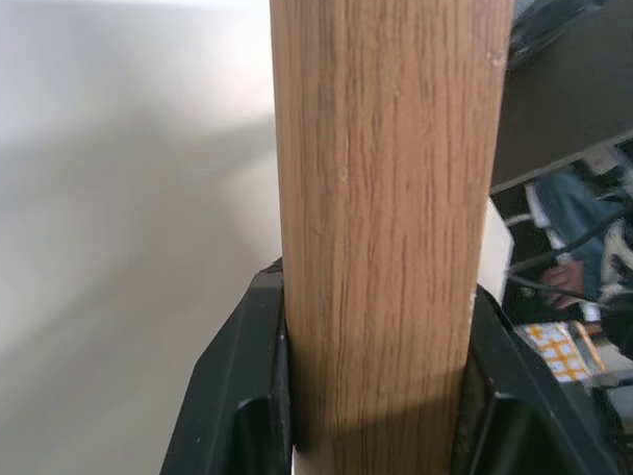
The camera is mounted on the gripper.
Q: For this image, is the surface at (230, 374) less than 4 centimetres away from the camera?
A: No
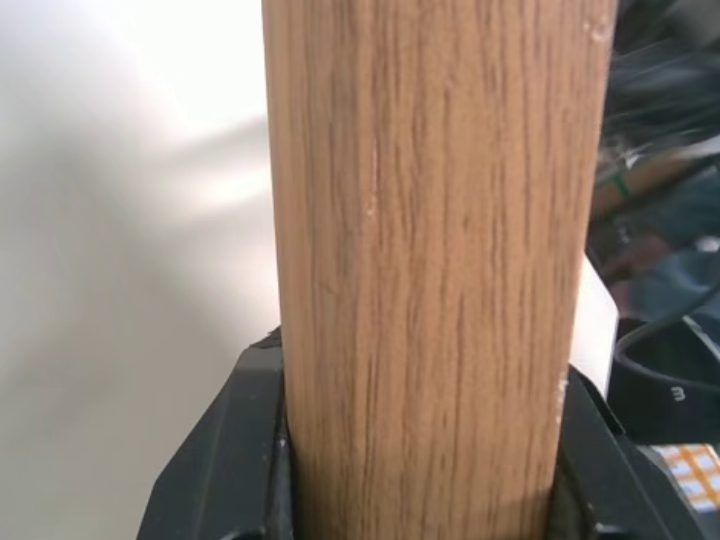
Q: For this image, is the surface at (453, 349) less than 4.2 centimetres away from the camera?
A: No
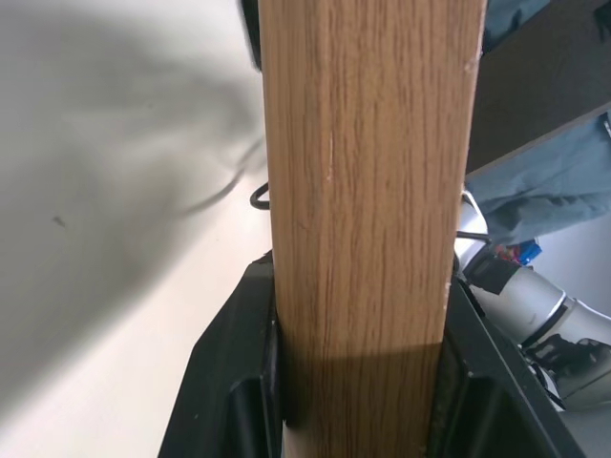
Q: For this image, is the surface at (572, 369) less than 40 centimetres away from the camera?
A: Yes
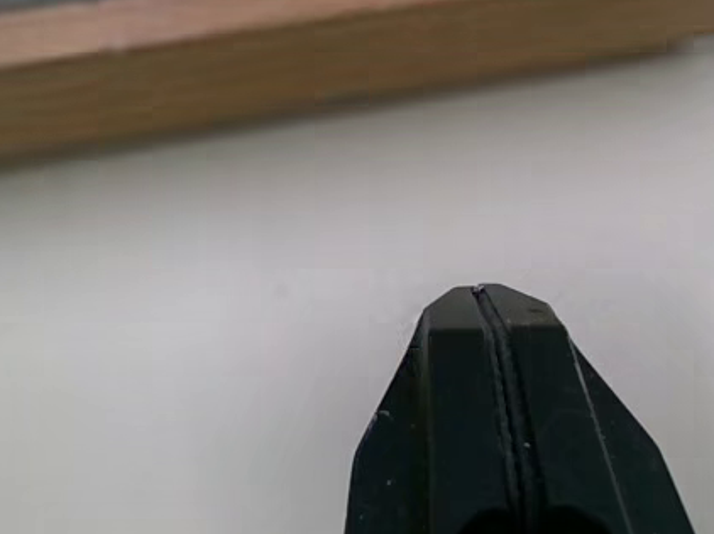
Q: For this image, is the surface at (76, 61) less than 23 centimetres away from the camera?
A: Yes
